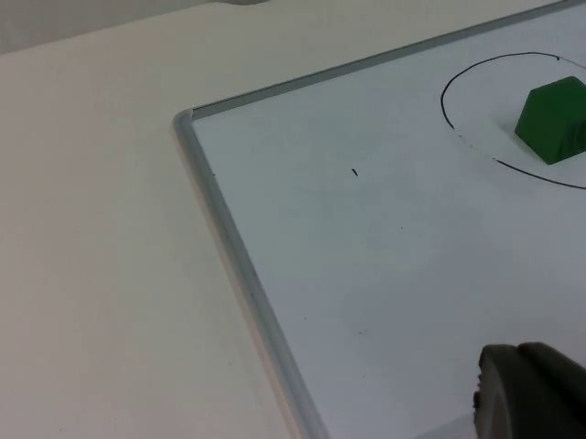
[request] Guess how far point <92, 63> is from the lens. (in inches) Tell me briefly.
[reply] Maybe 25.2 inches.
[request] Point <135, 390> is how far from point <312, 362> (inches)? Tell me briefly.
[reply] About 4.9 inches apart.
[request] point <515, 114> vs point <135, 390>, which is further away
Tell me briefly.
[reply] Point <515, 114>, by depth.
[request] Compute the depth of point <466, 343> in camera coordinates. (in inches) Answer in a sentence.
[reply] That's 15.9 inches.
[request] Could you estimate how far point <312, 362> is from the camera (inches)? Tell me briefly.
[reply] Roughly 15.7 inches from the viewpoint.
